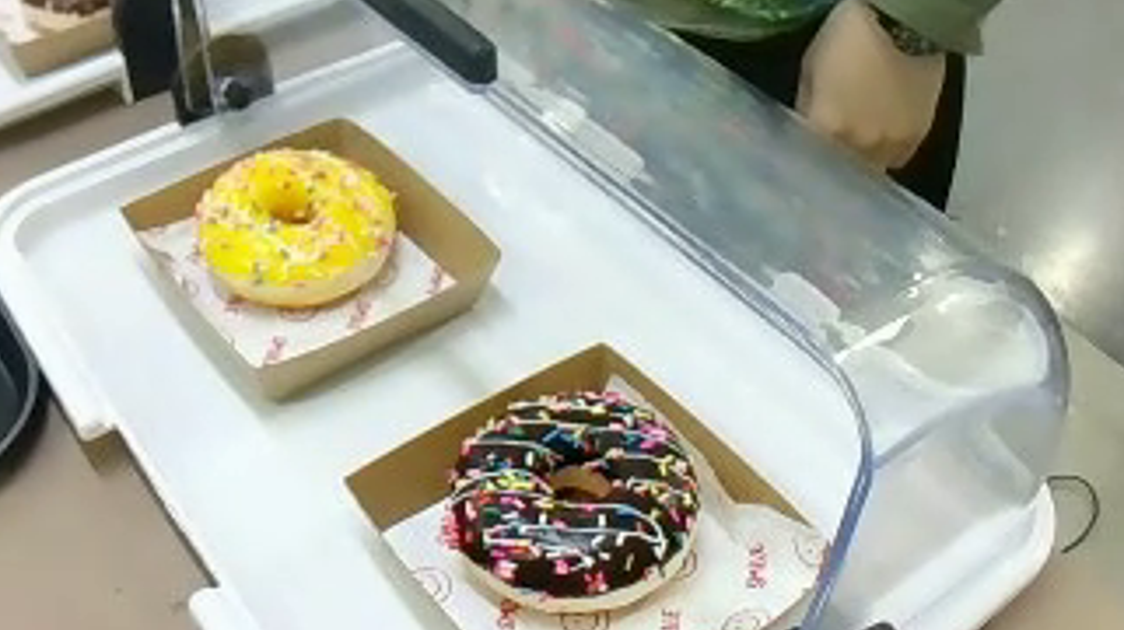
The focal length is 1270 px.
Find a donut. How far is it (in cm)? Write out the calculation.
Pixel: (576, 488)
Edges: (449, 502), (695, 502)
Size in the image = 695 - 449 = 246 px
True size ~ 9.1 cm
Depth = focal length * true size / size in the image = 1270 * 9.1 / 246 = 47.0 cm
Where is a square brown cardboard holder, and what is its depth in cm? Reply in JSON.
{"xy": [428, 215], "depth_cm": 61.0}
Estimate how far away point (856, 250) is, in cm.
35.6
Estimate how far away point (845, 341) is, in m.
0.329
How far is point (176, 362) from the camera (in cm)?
57.1
